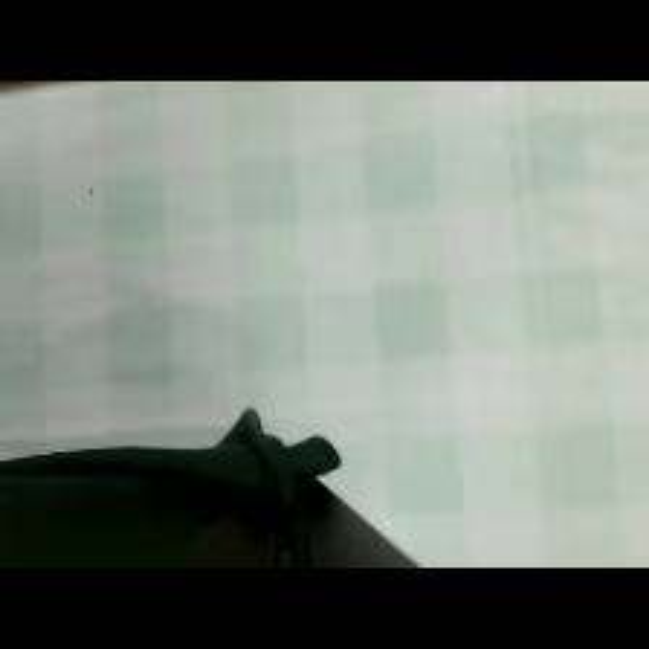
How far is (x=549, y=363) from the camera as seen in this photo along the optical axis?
0.376 m

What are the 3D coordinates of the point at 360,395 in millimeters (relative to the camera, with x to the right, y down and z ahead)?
(46, 20, 384)

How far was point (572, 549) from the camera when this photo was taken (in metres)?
0.360

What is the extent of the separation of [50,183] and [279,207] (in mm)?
148

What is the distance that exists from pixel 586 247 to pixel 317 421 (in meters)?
0.182

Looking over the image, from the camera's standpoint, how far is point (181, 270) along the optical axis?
1.333 ft

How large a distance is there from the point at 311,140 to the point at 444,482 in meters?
0.216

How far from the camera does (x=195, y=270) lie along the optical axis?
1.328ft

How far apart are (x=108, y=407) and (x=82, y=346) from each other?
4.2cm

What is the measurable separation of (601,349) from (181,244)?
0.252m

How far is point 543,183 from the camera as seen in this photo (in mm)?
383

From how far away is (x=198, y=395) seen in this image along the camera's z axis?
39.6 cm

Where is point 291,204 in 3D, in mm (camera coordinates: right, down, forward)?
(6, -94, 399)

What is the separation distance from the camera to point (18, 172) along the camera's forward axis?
1.396 feet

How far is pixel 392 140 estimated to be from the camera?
395 mm

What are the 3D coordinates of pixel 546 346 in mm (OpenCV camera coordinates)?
(150, -8, 377)

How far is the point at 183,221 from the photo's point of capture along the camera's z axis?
407mm

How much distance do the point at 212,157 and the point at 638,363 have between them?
0.900ft
